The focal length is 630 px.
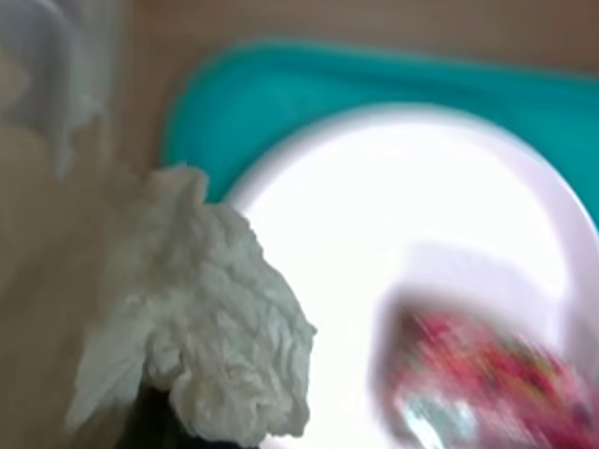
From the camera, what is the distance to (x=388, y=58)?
0.30 metres

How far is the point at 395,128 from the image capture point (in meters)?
0.29

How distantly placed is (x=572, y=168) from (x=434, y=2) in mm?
102

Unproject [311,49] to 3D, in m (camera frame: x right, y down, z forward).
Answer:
(0.004, -0.081, 0.291)

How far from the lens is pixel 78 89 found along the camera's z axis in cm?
26.7

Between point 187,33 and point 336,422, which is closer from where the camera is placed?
point 187,33

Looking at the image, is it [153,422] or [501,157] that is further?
[501,157]

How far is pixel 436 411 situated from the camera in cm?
28.2

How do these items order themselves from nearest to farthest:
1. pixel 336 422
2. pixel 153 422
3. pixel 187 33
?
pixel 153 422
pixel 187 33
pixel 336 422

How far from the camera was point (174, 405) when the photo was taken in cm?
8.2

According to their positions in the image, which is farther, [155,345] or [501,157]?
[501,157]

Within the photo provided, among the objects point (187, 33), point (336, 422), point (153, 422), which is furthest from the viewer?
point (336, 422)

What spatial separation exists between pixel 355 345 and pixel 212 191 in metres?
0.10

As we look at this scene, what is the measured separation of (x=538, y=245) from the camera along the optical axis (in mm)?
316

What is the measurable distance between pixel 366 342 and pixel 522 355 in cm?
6.6

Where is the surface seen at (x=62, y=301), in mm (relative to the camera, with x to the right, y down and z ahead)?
(-35, 12, 90)

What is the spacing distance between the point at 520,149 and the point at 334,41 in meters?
0.10

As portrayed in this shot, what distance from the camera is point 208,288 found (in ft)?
0.30

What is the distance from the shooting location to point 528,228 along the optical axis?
0.31m

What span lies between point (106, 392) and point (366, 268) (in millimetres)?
227

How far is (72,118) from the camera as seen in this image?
266mm

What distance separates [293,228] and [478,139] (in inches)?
3.61

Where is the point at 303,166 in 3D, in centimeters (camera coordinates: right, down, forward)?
(0.0, -2.6, 28.5)
